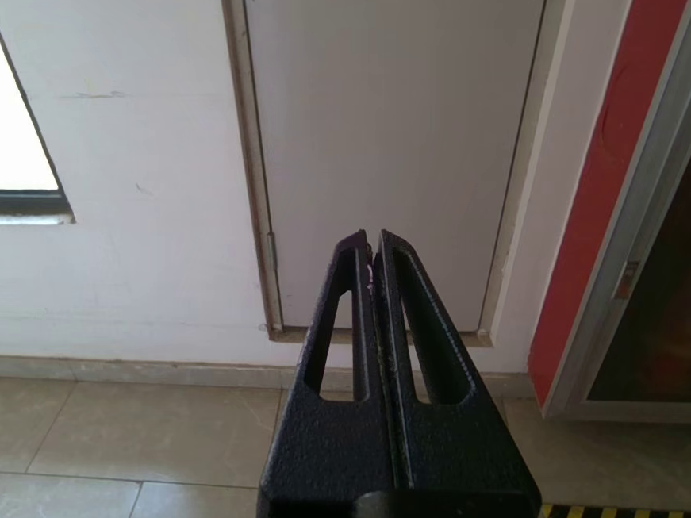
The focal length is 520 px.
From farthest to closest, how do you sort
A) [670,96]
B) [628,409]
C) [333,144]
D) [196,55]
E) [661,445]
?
[661,445] > [628,409] > [333,144] > [196,55] > [670,96]

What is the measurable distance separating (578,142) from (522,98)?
0.436 feet

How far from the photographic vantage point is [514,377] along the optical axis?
140.1cm

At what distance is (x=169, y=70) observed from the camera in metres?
0.954

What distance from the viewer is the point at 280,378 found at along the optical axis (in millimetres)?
1457

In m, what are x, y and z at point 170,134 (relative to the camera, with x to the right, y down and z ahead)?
(-0.351, -0.249, 1.032)

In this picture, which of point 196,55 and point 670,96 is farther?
point 196,55

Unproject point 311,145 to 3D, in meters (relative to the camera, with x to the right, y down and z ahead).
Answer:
(-0.070, -0.231, 1.064)

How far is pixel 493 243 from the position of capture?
1.184 metres

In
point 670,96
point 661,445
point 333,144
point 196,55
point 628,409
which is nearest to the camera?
point 670,96

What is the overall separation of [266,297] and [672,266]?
2.833 ft

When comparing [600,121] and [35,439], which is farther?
[35,439]

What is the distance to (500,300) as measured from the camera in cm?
125.4

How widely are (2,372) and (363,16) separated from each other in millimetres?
1467

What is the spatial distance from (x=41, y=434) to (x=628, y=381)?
1474 mm

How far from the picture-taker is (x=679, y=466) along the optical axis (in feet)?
4.107

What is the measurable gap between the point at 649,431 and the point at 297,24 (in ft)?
4.159

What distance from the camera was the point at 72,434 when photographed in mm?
1374

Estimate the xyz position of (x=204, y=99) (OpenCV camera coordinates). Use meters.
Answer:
(-0.268, -0.303, 0.984)

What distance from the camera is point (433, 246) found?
1.196 meters

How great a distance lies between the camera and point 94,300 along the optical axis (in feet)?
4.384

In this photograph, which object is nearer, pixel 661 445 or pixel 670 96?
pixel 670 96

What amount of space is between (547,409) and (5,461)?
137.4 cm
